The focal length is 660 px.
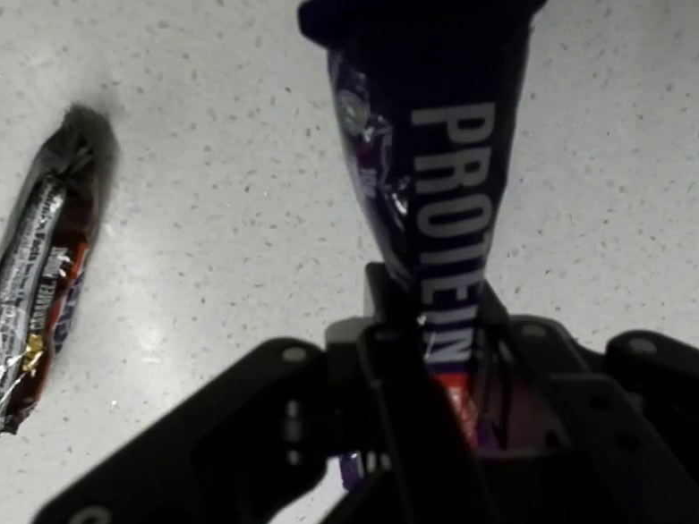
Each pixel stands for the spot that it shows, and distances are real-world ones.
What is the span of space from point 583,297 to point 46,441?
248 mm

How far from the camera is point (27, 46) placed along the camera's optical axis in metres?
0.209

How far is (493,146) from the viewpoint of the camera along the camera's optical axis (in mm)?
122

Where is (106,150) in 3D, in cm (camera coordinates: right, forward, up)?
(-8.8, 22.9, 4.0)

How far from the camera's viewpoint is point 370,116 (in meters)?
0.119

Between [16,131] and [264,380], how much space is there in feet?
0.536

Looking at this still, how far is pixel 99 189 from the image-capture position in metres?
0.236

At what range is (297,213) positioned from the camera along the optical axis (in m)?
0.254

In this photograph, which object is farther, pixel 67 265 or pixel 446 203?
pixel 67 265

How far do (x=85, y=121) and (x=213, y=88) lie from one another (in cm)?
4.6

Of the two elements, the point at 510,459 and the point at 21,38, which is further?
the point at 21,38

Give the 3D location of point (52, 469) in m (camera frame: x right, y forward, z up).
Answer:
(-0.138, 0.299, -0.097)

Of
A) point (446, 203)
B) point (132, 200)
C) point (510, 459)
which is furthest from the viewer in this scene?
point (132, 200)

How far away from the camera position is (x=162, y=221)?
247 mm

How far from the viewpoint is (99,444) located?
0.970 ft

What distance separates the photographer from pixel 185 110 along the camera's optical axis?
8.94 inches

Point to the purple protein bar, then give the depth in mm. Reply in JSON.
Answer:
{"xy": [446, 145], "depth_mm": 119}

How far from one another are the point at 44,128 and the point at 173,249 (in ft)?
0.211
